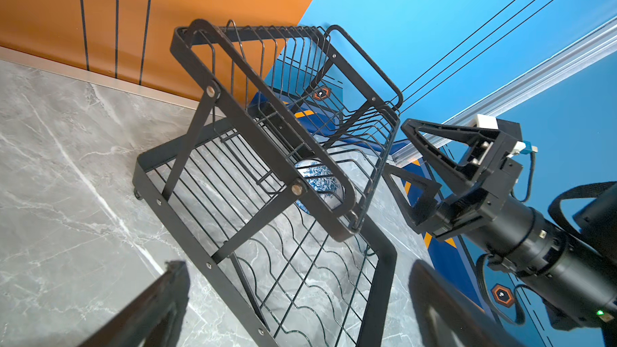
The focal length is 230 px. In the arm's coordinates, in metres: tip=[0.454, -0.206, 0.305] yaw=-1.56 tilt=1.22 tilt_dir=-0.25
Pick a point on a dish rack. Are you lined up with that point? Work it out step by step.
Dish rack: pixel (303, 283)
Where the gripper would land if lowered straight down: (166, 318)
Offset right in the image ≈ 0.202 m
Offset up in the image ≈ 0.050 m
Image right, in the arm's axes = (cos(yaw), sin(yaw)) = (cos(-1.56), sin(-1.56)) = (0.011, -1.000)
Image up, in the arm's axes = (-sin(yaw), cos(yaw)) = (1.000, 0.011)
Move = offset right · image right + offset up · image up = 0.202 · (0.011, -1.000) + 0.050 · (1.000, 0.011) = (0.052, -0.201) m
Goal = tip + move = (0.454, -0.206) + (0.052, -0.201) = (0.506, -0.407) m
Distance to move = √(0.052² + (-0.201)²) = 0.208 m
Lined up (within 0.02 m)? 0.208 ≥ 0.02, so no
